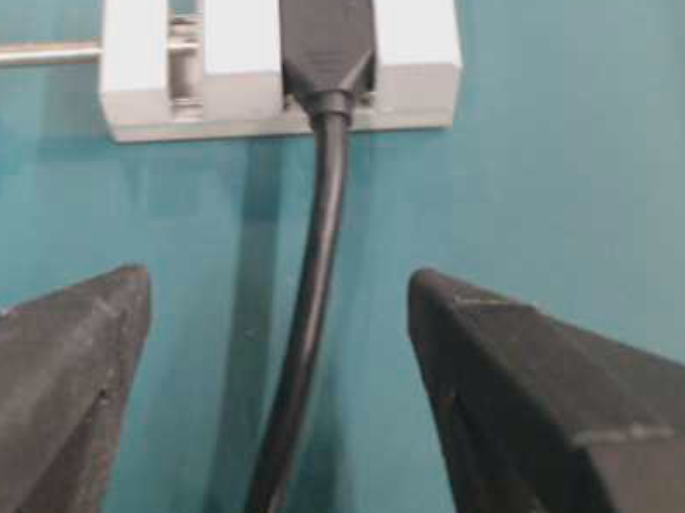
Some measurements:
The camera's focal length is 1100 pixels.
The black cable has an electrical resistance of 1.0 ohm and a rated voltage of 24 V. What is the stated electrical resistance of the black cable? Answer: 1.0 ohm
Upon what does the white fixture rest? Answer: A teal surface
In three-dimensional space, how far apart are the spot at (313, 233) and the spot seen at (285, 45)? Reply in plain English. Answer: approx 0.035 metres
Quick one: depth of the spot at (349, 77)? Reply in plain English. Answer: Approximately 0.189 metres.
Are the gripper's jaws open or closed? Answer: Open
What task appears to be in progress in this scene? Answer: Handling a cable at a fixture
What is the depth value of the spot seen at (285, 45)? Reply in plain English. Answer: Looks like 0.191 metres.
